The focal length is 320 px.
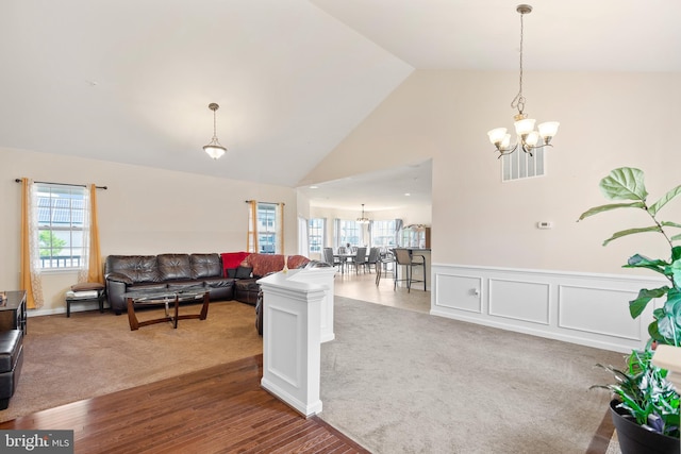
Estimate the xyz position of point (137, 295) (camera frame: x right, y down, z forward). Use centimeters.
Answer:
(-280, 94, 443)

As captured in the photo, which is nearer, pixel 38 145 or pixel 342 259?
pixel 38 145

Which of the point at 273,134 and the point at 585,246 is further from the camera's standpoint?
the point at 273,134

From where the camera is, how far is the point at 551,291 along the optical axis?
157 inches

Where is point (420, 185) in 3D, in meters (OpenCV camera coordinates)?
(2.00, -1.03, 8.02)

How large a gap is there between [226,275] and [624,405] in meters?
6.37

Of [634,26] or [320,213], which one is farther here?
[320,213]

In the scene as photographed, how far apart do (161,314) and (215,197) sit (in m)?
2.82

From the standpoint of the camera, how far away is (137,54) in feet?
12.9

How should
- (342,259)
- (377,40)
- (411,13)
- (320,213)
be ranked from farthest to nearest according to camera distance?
(320,213) > (342,259) > (377,40) > (411,13)

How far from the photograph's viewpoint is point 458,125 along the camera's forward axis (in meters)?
4.83

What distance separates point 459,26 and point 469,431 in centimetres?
360

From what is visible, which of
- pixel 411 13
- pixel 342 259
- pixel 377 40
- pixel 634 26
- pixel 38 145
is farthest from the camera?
pixel 342 259

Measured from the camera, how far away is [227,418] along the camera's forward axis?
7.25 ft

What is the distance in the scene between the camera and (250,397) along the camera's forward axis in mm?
2498

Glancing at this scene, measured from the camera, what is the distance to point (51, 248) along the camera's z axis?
5.33 meters

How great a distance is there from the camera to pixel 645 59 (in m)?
3.11

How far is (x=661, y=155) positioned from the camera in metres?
3.37

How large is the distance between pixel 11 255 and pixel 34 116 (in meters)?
2.17

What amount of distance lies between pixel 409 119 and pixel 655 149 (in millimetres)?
3146

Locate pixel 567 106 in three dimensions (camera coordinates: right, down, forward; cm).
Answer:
(274, -145, 387)

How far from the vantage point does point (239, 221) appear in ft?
24.7

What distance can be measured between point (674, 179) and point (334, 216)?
10.7 m
